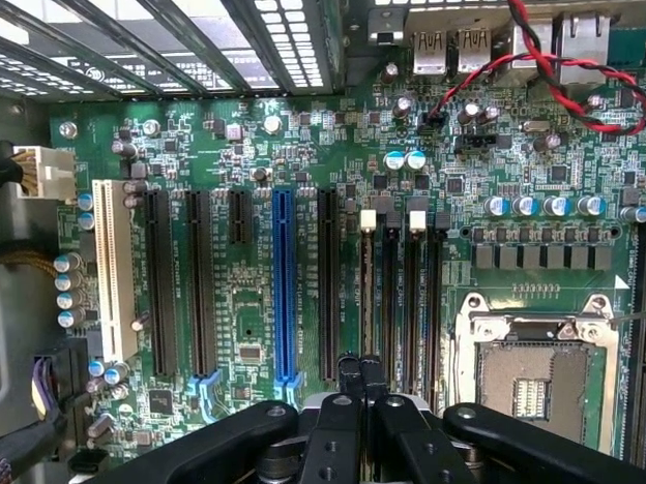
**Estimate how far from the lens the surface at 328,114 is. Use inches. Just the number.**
7.4

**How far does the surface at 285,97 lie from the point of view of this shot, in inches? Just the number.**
7.4

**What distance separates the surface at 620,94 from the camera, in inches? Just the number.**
7.0

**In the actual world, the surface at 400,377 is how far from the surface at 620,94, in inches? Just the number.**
6.3

